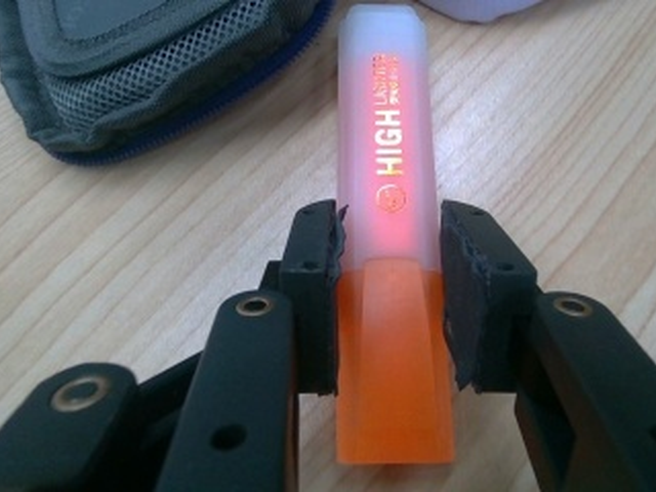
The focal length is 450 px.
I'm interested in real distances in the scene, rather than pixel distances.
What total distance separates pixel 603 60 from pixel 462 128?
0.165ft

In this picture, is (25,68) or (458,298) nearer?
(458,298)

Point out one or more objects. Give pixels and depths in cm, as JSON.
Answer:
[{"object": "highlighter", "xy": [386, 154], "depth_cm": 9.8}, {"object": "case", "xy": [132, 62], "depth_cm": 12.2}]

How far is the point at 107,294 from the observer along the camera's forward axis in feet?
0.392

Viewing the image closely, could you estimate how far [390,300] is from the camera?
0.088 meters

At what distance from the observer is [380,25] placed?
0.114 metres

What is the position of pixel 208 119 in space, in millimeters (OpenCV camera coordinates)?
(-35, -37, 135)

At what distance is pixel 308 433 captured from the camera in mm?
102

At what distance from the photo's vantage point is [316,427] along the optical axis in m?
0.102

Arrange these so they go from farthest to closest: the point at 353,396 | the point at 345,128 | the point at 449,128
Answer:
the point at 449,128 → the point at 345,128 → the point at 353,396

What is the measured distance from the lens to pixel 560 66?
12.9 cm

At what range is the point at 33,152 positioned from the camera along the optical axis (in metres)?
0.137

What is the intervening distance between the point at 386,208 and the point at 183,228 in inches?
2.33

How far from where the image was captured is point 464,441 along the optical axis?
98mm

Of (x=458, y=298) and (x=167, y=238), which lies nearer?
(x=458, y=298)

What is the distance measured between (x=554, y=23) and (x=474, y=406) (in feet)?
0.389

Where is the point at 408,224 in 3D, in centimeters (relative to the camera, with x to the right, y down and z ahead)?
(1.7, -0.5, 9.3)

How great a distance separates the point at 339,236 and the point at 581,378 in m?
0.053
